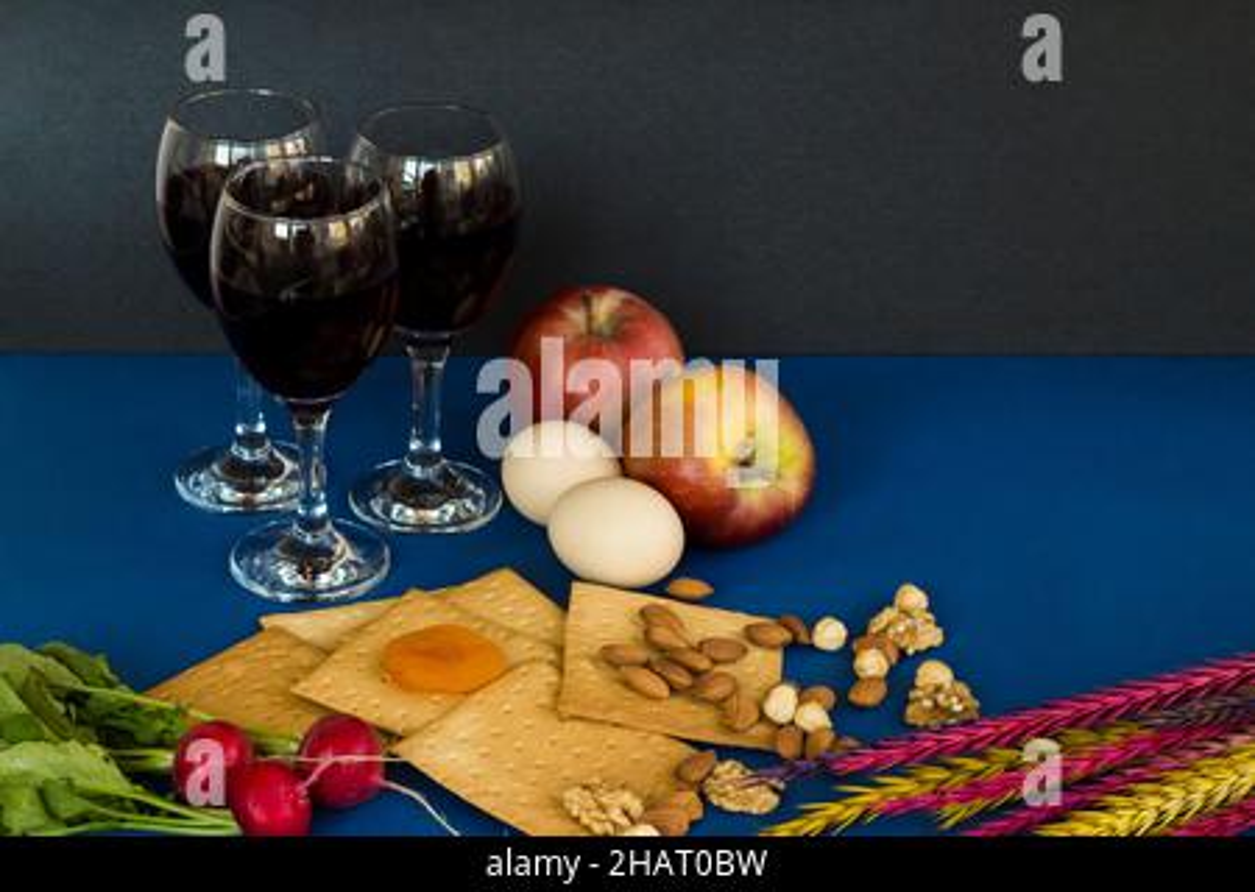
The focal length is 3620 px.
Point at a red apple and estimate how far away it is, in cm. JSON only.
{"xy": [723, 452], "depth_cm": 136.9}
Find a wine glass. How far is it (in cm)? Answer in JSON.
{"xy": [305, 344], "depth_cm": 125.7}
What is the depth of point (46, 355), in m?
1.484
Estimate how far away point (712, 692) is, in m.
1.256
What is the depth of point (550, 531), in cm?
134.2
